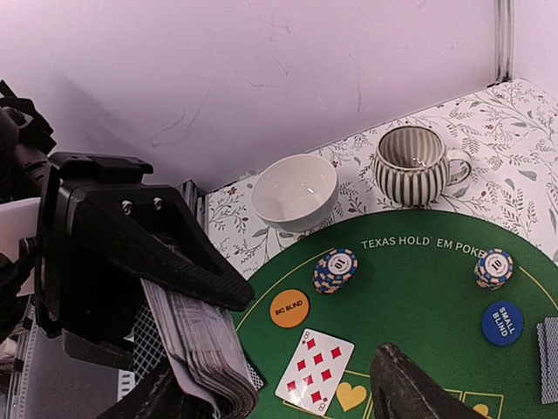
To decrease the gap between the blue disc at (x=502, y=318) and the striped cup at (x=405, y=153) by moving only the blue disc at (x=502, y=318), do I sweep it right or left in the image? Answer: Left
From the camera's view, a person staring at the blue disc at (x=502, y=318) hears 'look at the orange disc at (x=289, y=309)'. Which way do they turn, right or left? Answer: Left
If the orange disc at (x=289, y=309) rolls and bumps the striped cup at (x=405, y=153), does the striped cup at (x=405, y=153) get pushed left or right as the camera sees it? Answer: Right
